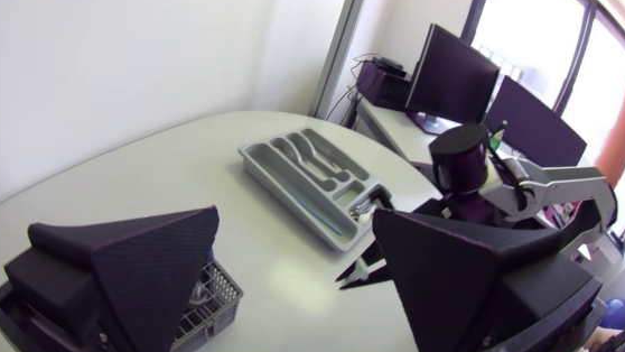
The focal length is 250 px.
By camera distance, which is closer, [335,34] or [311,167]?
[311,167]

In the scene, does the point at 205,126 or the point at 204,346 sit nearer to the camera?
the point at 204,346

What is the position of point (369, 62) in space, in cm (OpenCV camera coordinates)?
(33.4, -64.3, 132.8)

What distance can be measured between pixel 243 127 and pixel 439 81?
0.981 meters

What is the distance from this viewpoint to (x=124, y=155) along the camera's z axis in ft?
1.749

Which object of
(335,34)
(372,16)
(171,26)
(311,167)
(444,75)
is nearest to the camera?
(171,26)

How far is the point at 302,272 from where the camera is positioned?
470 millimetres

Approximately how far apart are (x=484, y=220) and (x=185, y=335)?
0.346m

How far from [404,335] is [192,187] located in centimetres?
56.1

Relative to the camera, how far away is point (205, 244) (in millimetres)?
98

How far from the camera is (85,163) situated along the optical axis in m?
0.458

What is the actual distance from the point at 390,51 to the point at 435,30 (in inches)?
42.89

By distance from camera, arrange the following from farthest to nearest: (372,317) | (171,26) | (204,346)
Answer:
1. (171,26)
2. (372,317)
3. (204,346)

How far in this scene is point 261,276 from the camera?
0.437 metres

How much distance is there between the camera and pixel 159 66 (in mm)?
548

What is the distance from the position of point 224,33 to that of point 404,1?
179.9cm

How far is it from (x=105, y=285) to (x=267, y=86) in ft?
3.484

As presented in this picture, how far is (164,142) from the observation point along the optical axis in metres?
0.622

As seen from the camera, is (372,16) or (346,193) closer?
(346,193)

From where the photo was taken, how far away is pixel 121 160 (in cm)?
51.6

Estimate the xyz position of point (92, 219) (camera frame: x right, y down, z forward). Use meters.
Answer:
(-0.445, 0.104, 0.371)

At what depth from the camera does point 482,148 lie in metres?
0.206

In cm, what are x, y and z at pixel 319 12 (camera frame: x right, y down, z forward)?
(4.5, -74.6, 99.7)
